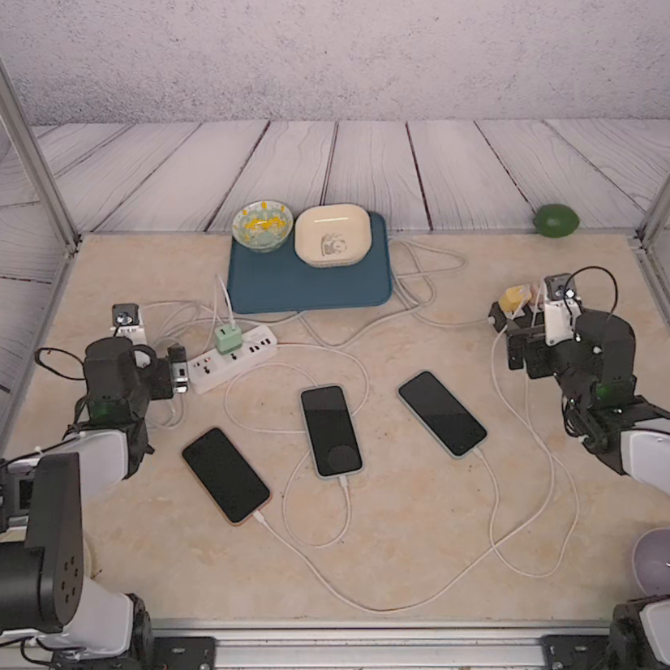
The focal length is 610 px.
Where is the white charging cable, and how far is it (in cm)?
(491, 521), 86.0 cm
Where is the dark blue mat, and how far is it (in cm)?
(276, 280), 114.3 cm
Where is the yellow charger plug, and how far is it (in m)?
(513, 298), 1.047 m
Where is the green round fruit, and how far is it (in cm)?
(553, 220), 120.3 cm
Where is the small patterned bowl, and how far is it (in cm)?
(260, 225), 121.0 cm
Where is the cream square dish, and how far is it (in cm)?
(333, 234), 119.4 cm
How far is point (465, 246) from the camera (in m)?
1.228
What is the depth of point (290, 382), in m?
1.018
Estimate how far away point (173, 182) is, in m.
1.177
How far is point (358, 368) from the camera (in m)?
1.028
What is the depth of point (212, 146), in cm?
112.8
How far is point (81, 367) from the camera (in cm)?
71.6
